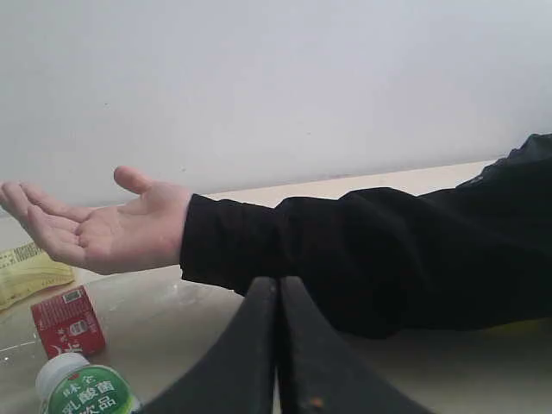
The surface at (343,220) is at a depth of 12.6 in.
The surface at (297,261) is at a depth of 12.3 in.
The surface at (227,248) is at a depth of 12.7 in.
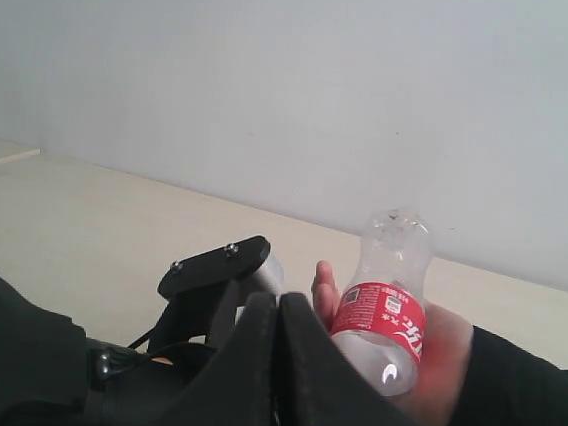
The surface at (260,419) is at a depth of 2.7 in.
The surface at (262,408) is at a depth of 2.8 in.
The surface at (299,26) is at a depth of 26.1 in.
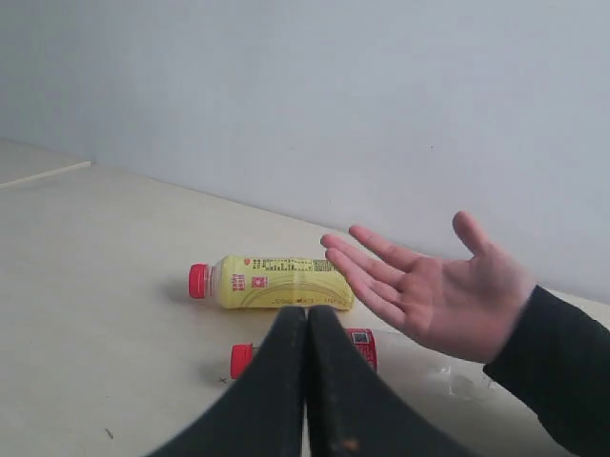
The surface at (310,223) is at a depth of 31.5 in.
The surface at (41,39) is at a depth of 38.3 in.
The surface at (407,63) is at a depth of 25.2 in.
